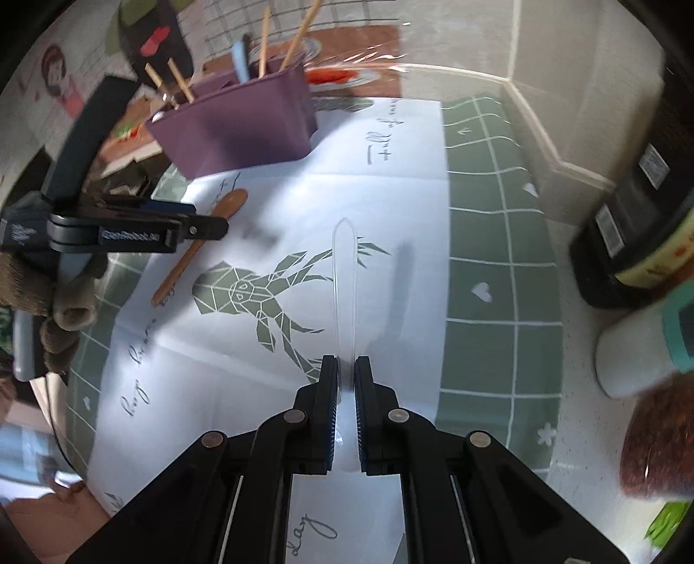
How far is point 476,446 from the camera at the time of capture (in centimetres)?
6.1

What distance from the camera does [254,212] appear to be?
23.3 cm

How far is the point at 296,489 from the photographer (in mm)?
132

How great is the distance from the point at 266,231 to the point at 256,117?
11.8 centimetres

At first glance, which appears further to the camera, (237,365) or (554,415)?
(237,365)

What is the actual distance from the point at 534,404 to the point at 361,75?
40.4 centimetres

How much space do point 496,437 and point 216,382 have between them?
186 mm

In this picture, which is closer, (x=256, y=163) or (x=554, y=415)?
(x=554, y=415)

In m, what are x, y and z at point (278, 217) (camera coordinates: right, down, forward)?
(-0.060, -0.068, 0.225)

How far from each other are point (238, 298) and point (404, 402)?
141 mm

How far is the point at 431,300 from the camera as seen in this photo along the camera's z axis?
0.173 metres

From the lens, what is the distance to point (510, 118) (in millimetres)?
217

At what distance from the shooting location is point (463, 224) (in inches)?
7.53

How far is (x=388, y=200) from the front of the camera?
0.214 metres

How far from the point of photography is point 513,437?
118 millimetres

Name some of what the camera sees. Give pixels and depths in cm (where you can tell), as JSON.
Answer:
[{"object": "clear plastic utensil", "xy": [344, 281]}, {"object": "spoon", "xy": [186, 260], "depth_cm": 22.3}, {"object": "holder", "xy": [243, 126], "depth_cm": 21.3}]

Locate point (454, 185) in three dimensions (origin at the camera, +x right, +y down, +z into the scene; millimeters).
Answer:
(96, -96, 209)

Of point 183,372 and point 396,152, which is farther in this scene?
point 396,152
